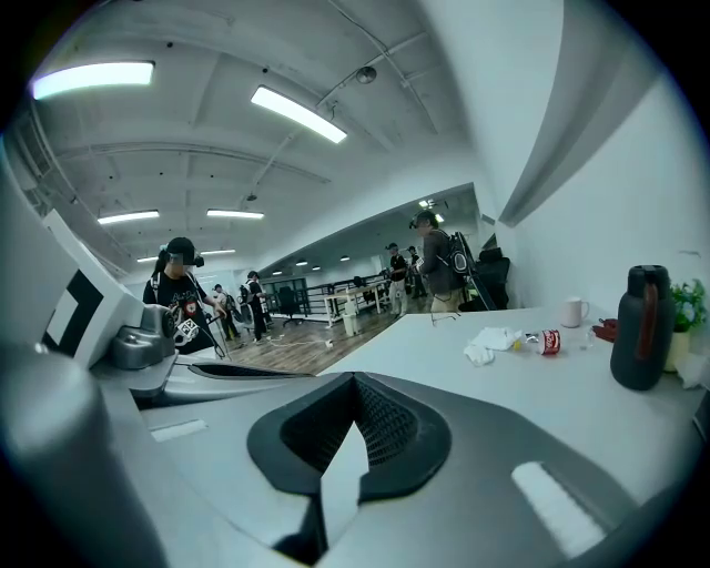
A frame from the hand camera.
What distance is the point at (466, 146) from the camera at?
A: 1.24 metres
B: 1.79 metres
B: 1.79 metres
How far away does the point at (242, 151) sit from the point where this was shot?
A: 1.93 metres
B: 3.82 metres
A: 1.93 metres
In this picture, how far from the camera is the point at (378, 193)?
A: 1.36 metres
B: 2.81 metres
B: 2.81 metres
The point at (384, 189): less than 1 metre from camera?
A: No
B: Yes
A: No
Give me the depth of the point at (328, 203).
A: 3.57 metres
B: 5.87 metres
A: 3.57 metres
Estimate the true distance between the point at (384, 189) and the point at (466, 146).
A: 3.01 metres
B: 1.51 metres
B: 1.51 metres
